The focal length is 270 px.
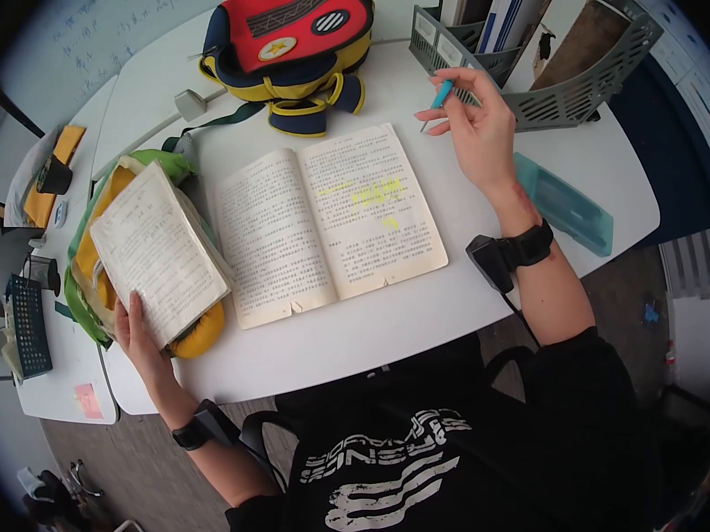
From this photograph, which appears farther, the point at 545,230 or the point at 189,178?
the point at 189,178

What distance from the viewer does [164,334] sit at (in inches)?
10.29

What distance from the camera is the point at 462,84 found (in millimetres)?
225

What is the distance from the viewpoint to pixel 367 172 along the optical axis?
0.328 meters

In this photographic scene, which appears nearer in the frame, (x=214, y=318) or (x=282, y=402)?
(x=214, y=318)

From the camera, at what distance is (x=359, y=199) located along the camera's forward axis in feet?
1.060

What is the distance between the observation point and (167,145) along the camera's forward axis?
0.343 metres

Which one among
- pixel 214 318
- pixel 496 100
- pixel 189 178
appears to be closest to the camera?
pixel 496 100

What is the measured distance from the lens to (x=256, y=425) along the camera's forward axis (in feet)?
1.387

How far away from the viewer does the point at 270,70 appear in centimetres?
29.1

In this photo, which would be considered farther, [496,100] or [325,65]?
[325,65]

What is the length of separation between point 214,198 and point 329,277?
0.207 metres

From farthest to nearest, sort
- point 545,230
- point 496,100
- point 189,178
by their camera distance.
1. point 189,178
2. point 545,230
3. point 496,100

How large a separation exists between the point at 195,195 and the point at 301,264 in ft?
0.638

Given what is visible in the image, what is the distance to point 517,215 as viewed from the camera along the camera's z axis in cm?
23.7

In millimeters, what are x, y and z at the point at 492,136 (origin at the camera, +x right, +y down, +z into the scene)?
(126, -121, 208)

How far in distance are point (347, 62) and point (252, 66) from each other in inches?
5.49

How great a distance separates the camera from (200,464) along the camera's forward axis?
0.255 meters

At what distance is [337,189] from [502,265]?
0.703 ft

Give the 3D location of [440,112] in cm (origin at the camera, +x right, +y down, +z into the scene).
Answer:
(9.2, -16.6, 24.9)

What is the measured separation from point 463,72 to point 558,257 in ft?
0.710

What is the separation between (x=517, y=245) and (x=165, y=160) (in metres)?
0.474

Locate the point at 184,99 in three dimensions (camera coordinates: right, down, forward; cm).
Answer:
(-28.4, -28.2, 32.5)
